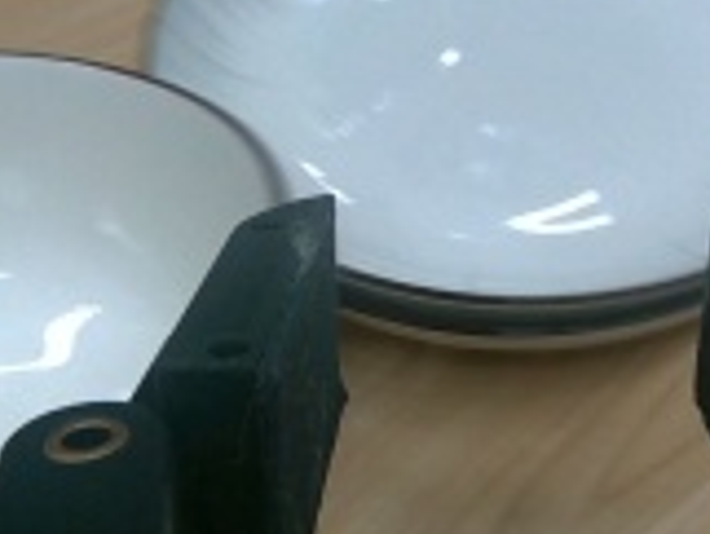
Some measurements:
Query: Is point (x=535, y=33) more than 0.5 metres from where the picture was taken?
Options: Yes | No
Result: No
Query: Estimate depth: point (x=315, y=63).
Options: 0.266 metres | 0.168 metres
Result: 0.266 metres
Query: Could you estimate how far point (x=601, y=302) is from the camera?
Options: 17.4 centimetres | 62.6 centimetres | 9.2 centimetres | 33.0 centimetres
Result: 17.4 centimetres
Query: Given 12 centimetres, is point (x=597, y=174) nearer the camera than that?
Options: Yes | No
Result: No
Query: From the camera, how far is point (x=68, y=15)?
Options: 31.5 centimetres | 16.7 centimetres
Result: 31.5 centimetres
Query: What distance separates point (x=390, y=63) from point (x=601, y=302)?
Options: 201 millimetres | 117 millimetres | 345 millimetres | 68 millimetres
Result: 117 millimetres
